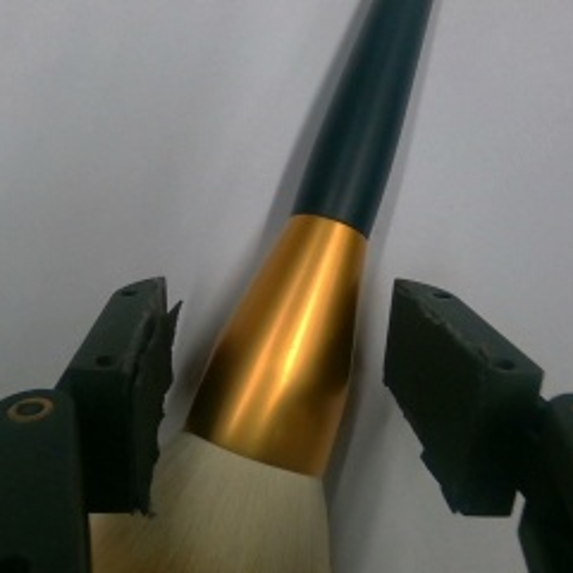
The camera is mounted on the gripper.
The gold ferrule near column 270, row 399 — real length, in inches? 1.8
